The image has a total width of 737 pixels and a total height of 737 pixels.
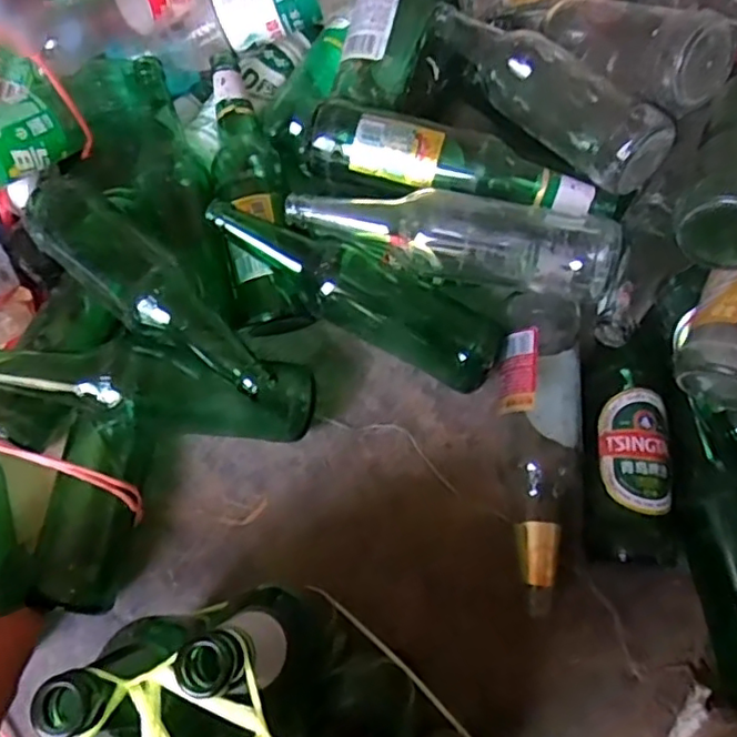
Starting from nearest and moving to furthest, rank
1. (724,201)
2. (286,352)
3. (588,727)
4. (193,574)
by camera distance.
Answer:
(724,201) < (588,727) < (193,574) < (286,352)

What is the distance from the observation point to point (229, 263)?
0.579 m

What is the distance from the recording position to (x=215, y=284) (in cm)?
58.4

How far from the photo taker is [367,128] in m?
0.538

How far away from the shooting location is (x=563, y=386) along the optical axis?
1.814 ft

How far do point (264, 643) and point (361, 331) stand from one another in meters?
0.270

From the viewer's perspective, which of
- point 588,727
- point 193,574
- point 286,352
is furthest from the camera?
point 286,352

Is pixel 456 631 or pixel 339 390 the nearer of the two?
pixel 456 631

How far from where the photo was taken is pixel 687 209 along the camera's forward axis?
17.71 inches

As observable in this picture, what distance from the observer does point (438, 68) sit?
2.112ft

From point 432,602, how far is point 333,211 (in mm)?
323

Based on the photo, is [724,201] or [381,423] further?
[381,423]

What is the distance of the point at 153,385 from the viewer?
56.6cm

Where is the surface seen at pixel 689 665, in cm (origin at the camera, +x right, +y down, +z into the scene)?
(24.3, 22.5, 50.3)

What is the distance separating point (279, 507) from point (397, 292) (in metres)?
0.210

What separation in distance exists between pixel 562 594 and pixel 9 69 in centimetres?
65.5

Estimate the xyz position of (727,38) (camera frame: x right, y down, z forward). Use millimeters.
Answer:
(269, -248, 499)

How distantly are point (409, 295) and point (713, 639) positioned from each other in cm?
35.2

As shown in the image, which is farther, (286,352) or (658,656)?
(286,352)

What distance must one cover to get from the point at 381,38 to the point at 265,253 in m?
0.220

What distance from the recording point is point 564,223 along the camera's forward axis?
1.830 ft

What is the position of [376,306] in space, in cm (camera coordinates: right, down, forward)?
(0.7, -5.3, 56.7)

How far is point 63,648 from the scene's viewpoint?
0.527 metres
